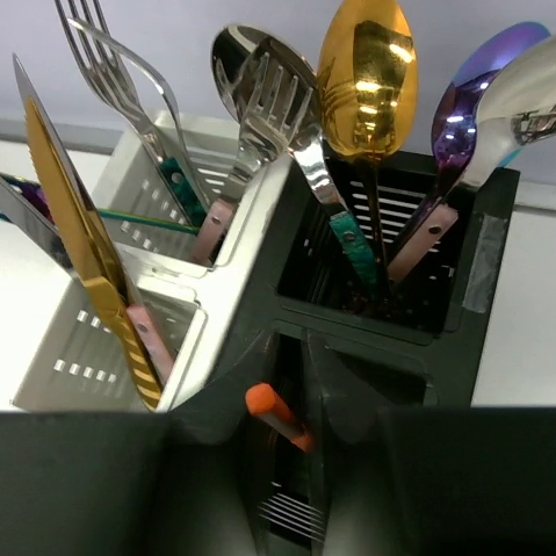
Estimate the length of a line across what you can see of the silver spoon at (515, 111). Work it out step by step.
True span ≈ 2.9 cm
Edges: (493, 80), (536, 141)
Span in pixels = sqrt((536 - 493)^2 + (141 - 80)^2) = 75 px
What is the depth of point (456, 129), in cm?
19.3
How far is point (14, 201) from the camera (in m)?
0.205
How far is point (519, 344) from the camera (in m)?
0.301
